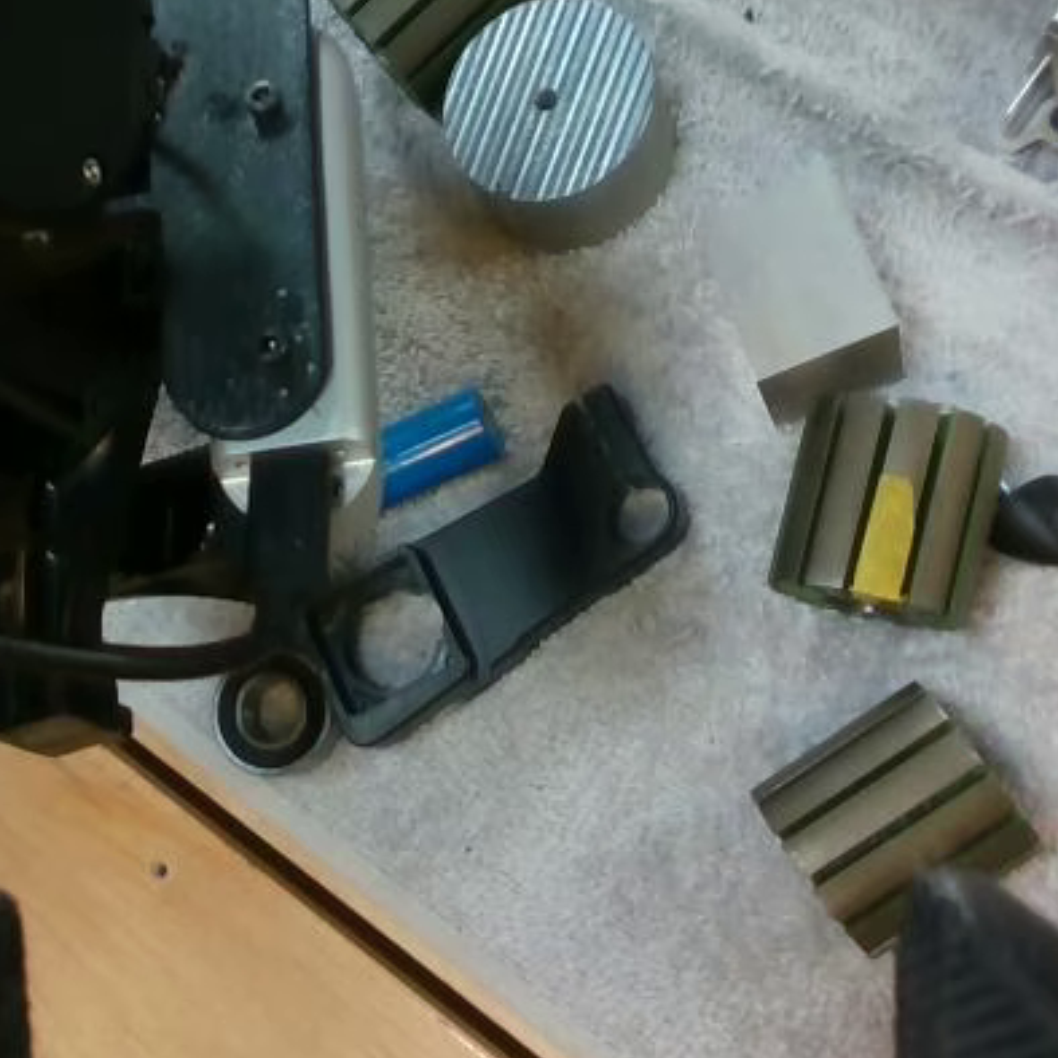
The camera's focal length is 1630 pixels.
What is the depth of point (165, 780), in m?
0.403
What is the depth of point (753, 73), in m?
0.384
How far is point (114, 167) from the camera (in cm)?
22.4
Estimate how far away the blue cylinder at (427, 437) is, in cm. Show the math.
Actual size ≈ 1.7 cm
Edge pixels: (417, 413), (446, 480)
Apparent size = sqrt((446 - 417)^2 + (480 - 413)^2) = 73 px
Distance from the camera = focal length * actual size / apparent size = 1630 * 1.7 / 73 = 38.0 cm
